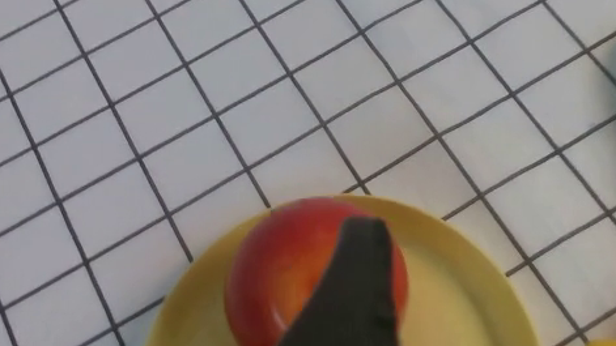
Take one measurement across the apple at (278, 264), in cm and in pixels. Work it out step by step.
Actual span ≈ 7.1 cm
Opposite edges: (231, 331), (327, 198)
Span in the image = √((327 − 231)² + (331 − 198)²) = 164 px
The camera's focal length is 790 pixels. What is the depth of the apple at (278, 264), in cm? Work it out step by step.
Distance from the camera = focal length × actual span / span in the image = 790 × 7.1 / 164 = 34.2 cm
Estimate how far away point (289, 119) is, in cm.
45.0
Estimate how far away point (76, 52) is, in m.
0.490
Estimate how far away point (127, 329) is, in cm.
41.0
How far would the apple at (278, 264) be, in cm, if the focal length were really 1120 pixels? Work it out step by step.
Distance from the camera = focal length × actual span / span in the image = 1120 × 7.1 / 164 = 48.5 cm
